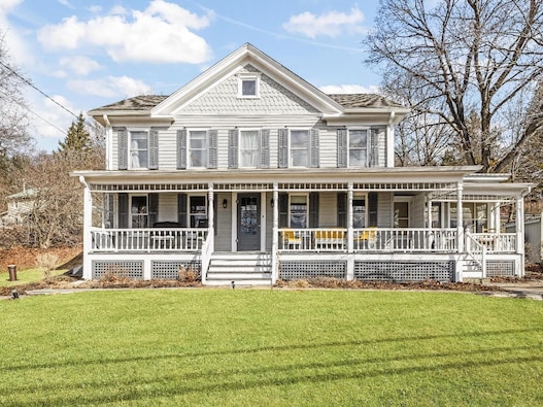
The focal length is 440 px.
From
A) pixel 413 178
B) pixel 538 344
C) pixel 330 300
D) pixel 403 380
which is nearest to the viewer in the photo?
pixel 403 380

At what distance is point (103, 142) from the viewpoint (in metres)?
39.6

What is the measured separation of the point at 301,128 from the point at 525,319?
33.6 ft

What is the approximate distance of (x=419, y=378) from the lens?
17.9ft

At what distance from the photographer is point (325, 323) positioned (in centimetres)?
819

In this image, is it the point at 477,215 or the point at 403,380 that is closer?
the point at 403,380

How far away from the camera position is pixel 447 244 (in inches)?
574

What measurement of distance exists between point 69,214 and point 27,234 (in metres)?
2.56

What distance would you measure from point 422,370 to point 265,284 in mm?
7860

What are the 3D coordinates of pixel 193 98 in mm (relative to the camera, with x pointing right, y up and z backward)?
(-2969, 3982, -16546)

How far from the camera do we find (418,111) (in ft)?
82.8

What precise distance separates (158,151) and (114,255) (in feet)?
14.3

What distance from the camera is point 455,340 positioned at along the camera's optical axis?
7.04 m

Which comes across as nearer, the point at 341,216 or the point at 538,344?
the point at 538,344

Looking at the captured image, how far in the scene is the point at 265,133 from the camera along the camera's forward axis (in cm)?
1640

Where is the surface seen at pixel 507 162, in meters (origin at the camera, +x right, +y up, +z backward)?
(11.96, 2.09, -22.33)

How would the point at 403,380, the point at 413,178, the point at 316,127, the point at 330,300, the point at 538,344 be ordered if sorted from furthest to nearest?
1. the point at 316,127
2. the point at 413,178
3. the point at 330,300
4. the point at 538,344
5. the point at 403,380

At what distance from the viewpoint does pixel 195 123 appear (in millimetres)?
16516

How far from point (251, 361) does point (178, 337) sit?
5.79 feet

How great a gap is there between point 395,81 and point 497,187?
11.5m

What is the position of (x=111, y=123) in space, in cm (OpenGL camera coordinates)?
(-601, 303, -1640)

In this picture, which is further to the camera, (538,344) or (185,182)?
(185,182)

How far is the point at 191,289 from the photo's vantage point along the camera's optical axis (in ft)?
40.6
